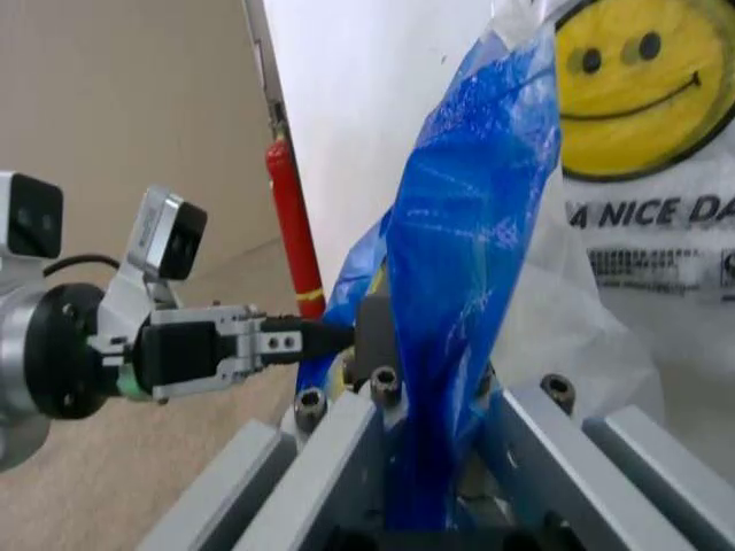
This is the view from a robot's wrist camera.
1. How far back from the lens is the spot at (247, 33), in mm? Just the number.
2071
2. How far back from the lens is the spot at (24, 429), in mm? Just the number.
240
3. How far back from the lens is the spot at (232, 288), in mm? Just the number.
1703
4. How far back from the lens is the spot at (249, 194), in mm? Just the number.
2194
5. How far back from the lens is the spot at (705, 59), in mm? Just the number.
271
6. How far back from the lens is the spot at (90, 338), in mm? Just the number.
224
